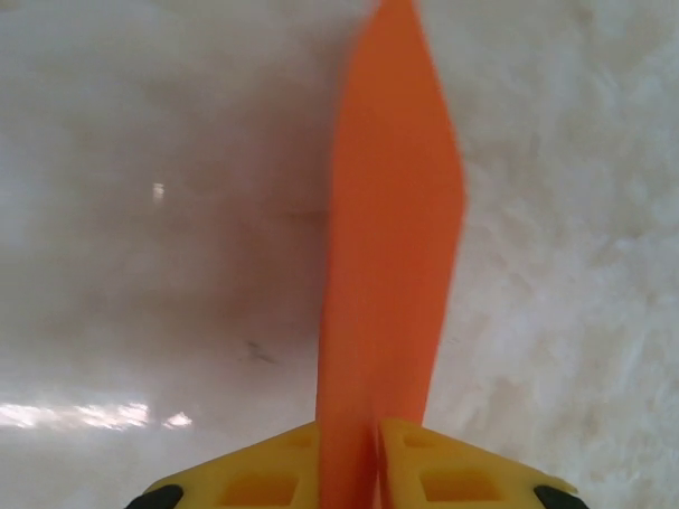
### Before approaching the paper plane located at <390, 224>, how far must I move horizontally and vertically to be lined up? Measure in cm. Round it. Write numbers in words.
Right: one centimetre, then up: two centimetres

### Teleop check — nudging the hand 4 centimetres forward, would it still be short of the paper plane located at <390, 224>?
Yes

